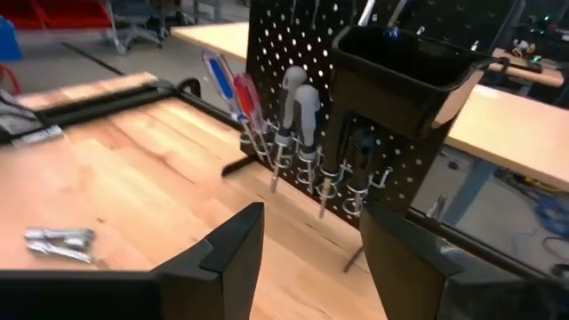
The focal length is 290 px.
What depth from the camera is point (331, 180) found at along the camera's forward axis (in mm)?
366

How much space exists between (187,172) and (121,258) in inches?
7.15

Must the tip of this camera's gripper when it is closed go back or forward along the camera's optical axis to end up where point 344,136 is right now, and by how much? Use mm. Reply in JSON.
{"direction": "forward", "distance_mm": 203}

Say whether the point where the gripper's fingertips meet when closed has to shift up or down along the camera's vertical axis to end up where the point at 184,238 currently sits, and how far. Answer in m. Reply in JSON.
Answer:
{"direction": "down", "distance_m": 0.085}

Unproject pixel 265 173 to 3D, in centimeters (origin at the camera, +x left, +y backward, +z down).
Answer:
(3.8, -52.6, 2.2)

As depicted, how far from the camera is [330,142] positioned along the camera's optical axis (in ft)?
1.067

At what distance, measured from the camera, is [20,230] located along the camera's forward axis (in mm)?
364

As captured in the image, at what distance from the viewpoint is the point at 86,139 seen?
0.539 meters

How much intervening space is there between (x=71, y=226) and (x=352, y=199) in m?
0.373

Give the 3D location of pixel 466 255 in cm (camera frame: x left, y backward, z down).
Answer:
(-4.2, -6.6, 2.2)

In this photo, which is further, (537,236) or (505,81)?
(505,81)

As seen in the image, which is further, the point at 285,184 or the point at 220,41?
the point at 220,41

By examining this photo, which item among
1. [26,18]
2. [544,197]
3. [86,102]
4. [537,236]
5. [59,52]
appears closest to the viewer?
[86,102]

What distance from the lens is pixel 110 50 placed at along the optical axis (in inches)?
128.69

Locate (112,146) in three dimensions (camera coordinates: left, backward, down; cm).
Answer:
(32.4, -53.2, -2.9)

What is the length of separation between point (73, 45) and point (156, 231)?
3808 mm

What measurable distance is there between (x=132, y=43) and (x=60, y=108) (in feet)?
11.828

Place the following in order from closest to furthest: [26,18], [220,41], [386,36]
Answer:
[386,36], [220,41], [26,18]

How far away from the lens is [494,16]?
0.242 metres

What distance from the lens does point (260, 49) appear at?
0.418 meters

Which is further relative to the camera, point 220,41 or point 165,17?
point 165,17

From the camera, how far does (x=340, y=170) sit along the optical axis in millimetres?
361

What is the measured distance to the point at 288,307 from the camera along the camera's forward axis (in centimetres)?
33.0

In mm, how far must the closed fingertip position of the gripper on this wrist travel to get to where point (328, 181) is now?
261

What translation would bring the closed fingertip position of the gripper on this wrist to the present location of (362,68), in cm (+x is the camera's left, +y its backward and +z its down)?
(-4.4, -9.7, -8.6)

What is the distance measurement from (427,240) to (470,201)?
1.396 meters

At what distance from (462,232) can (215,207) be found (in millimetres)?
388
